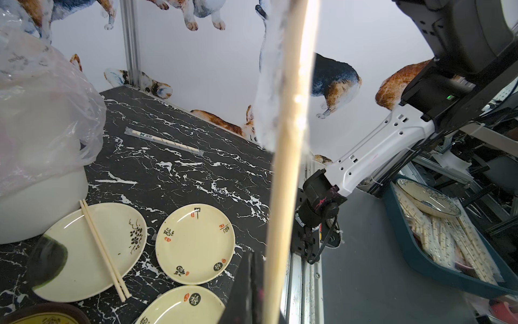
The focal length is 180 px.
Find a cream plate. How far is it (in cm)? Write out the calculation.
Position in the image: (195, 238)
Endpoints: (156, 244), (234, 244)
Size in the image = 234 - 156 = 78 px
Physical size: about 14.7 cm
Depth = focal length * physical size / size in the image = 180 * 14.7 / 78 = 33.9 cm
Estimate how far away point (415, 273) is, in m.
0.481
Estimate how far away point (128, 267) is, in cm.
29.4
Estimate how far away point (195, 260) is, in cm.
34.0
